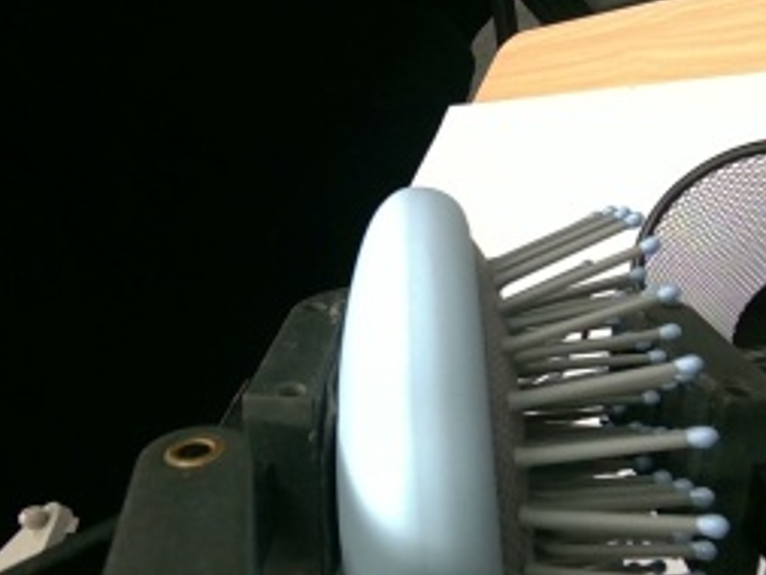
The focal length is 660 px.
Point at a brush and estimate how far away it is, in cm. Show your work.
Position in the image: (528, 531)
Opposite edges: (340, 425), (703, 425)
Apparent size = 703 - 340 = 363 px
True size ≈ 4.2 cm
Depth = focal length · true size / apparent size = 660 · 4.2 / 363 = 7.6 cm
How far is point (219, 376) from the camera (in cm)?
122.0
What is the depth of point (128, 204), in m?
1.069
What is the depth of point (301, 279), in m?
1.328
